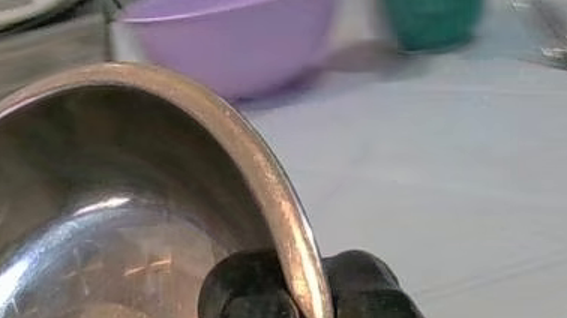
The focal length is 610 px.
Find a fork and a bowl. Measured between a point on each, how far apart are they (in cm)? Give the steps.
Fork: at (564, 50), depth: about 31.8 cm
Bowl: at (245, 33), depth: about 33.0 cm
Difference across the image: about 16.8 cm
Depth difference = 33.0 - 31.8 = 1.2 cm
Total distance = sqrt(difference across the image^2 + depth difference^2) = sqrt(16.8^2 + 1.2^2) = 16.8 cm
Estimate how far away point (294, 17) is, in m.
0.336
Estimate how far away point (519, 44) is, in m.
0.357
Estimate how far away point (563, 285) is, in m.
0.177
